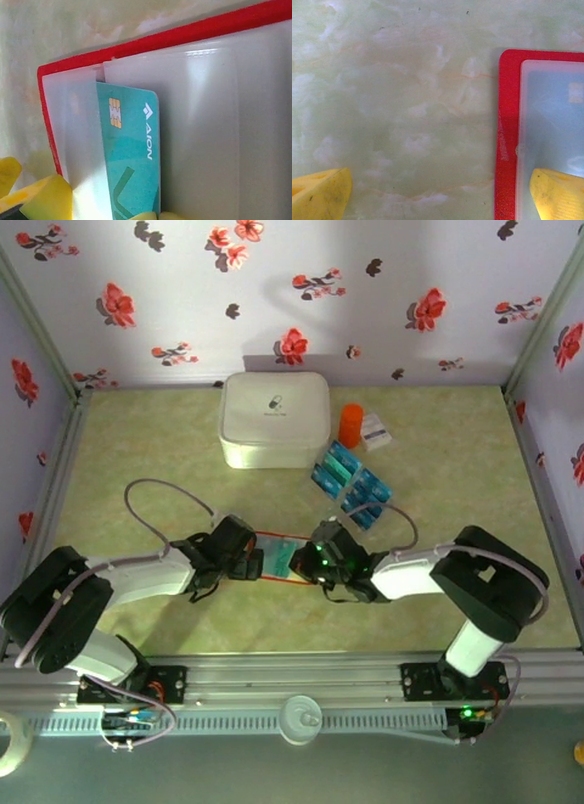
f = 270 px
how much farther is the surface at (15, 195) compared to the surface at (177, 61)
4.5 centimeters
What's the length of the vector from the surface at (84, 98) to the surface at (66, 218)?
6.3 centimeters
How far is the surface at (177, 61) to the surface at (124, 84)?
2.9 centimeters
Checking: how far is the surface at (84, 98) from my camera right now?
13.3 centimeters
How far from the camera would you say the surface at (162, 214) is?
8.7 centimeters
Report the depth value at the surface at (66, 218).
13.6 centimeters
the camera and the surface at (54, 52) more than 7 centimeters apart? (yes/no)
yes
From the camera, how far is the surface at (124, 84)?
10.8 centimeters
